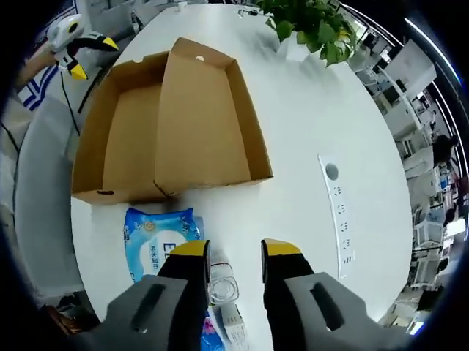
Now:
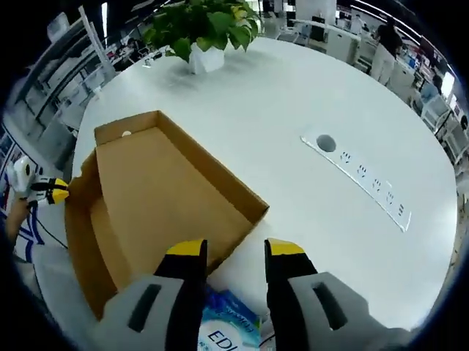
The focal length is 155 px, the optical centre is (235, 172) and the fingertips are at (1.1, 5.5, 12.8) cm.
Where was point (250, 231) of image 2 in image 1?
[247, 181]
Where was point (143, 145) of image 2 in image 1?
[208, 77]
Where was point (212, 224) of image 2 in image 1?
[224, 164]
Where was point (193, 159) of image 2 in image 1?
[240, 114]
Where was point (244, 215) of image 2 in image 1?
[250, 171]
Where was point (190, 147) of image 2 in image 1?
[245, 104]
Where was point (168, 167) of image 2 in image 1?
[220, 104]
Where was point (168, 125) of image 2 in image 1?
[237, 76]
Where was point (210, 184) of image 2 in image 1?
[242, 140]
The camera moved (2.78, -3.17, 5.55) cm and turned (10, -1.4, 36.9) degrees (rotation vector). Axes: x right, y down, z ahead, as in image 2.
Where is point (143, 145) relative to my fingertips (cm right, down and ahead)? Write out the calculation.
In image 1: (208, 77)
Lens distortion: large, but it mostly cancels out here
With the camera's turn undone = (208, 77) rotated by (-10, 1.4, -36.9) degrees = (174, 140)
Parallax in x = 174 − 143 = 31 px
Pixels from centre = 174 − 235 = -61 px
Depth = (focal length × move right − pixels from centre × move ahead) ÷ parallax = (155 × 2.78 − (-61) × 5.55) ÷ 31 = (430.9 − (-338.55)) ÷ 31 = 769.45 ÷ 31 = 24.8 cm
Right of the camera ≈ -17.1 cm
Down from the camera ≈ -5.0 cm
Offset = (right, down, depth) − fingertips = (-17.1, -5.0, 24.8) − (1.1, 5.5, 12.8) = (-18.2, -10.5, 12.0) cm
If I closed now, would that point be between the fingertips? no
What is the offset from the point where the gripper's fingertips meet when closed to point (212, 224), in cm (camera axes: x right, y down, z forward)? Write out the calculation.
In image 1: (224, 164)
Lens distortion: too large to triangulate
Estimated depth ≈ 17.6 cm
Right of the camera ≈ -2.8 cm
Down from the camera ≈ 6.2 cm
Offset = (right, down, depth) − fingertips = (-2.8, 6.2, 17.6) − (1.1, 5.5, 12.8) = (-3.9, 0.7, 4.8) cm
If I closed now, would that point be between the fingertips? no
